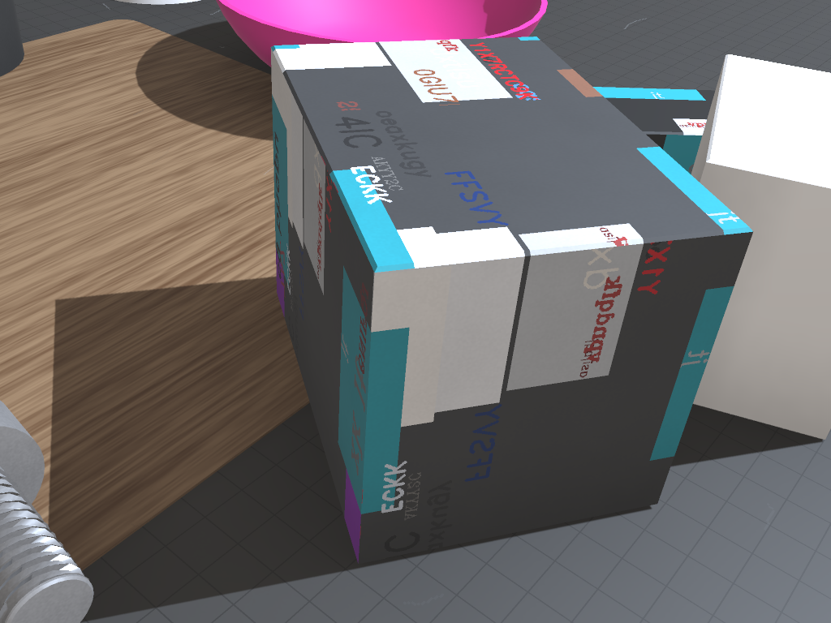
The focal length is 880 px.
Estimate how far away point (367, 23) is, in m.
0.515
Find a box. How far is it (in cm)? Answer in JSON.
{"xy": [785, 249], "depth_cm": 24.4}
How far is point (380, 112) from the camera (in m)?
0.227
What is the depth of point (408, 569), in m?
0.224
